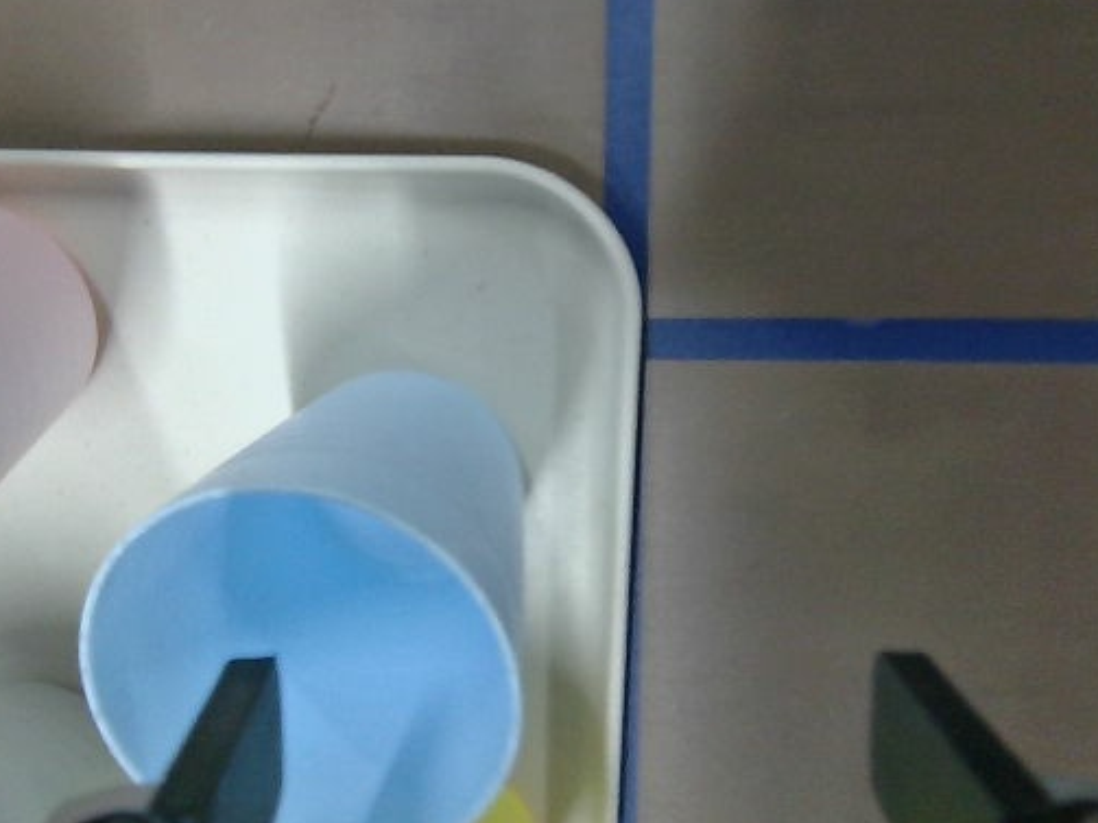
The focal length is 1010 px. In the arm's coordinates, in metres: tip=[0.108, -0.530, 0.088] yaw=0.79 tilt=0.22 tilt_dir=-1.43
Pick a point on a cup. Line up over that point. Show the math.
Cup: at (350, 549)
Where the gripper would land: (601, 456)
Offset right in the image ≈ -0.059 m
Offset up in the image ≈ -0.021 m
Image right, in the arm's axes = (cos(yaw), sin(yaw)) = (cos(0.79), sin(0.79)) = (0.704, 0.710)
Image up, in the arm's axes = (-sin(yaw), cos(yaw)) = (-0.710, 0.704)
Move = offset right × image right + offset up × image up = -0.059 × (0.704, 0.710) + (-0.021) × (-0.710, 0.704) = (-0.027, -0.057) m
New position = tip + move = (0.108, -0.530) + (-0.027, -0.057) = (0.081, -0.587) m
Distance to move = √((-0.027)² + (-0.057)²) = 0.063 m
Lined up before the move (within 0.02 m)? 0.063 ≥ 0.02, so no
